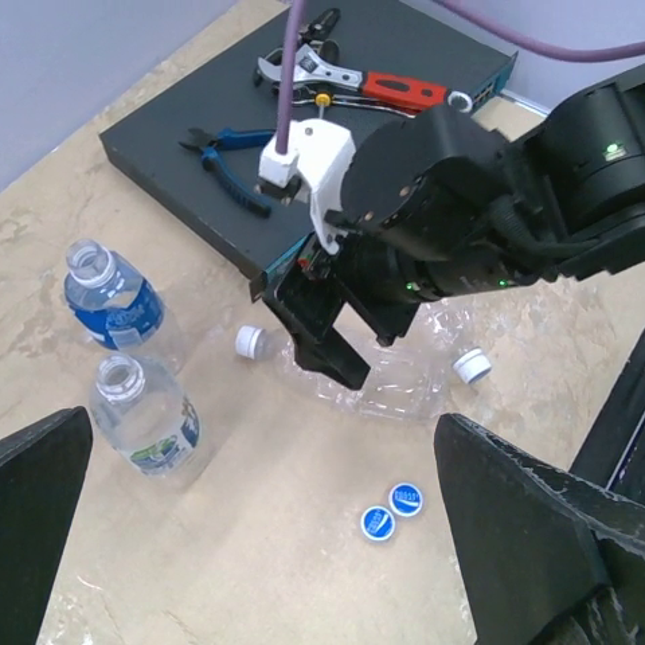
Operator: Turn this photo 90° to the right: does the bottle at (145, 417) end up above or below the blue cap at (406, 500)?
A: above
B: below
Robot: A: above
Operator: A person stands across from the camera looking straight at it. To that person, is the bottle at (145, 417) on the right or left side of the blue cap at (406, 500)?
A: right
B: left
Robot: A: right
